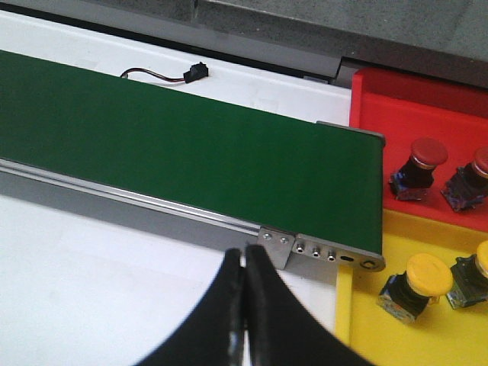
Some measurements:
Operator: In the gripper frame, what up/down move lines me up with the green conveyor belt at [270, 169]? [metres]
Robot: The gripper should go 0.058 metres down.
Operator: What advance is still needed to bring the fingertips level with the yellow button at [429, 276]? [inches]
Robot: Looks like 6.5 inches.
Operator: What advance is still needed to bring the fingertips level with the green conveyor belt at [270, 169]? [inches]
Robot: Looks like 10.2 inches.
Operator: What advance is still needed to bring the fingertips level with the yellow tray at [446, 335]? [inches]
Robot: Looks like 7.3 inches.
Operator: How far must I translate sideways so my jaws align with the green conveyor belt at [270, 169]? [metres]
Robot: Close to 0.024 metres right.
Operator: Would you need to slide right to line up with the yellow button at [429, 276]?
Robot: yes
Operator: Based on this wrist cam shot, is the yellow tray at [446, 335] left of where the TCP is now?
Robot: no
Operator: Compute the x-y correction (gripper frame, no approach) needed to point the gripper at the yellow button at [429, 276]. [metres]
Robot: You'd move 0.150 metres right and 0.117 metres down.
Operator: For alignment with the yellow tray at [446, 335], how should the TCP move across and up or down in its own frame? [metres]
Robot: Move 0.189 metres right and 0.198 metres down.
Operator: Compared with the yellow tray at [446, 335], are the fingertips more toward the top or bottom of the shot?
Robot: The fingertips are closer to the top edge than the yellow tray at [446, 335].
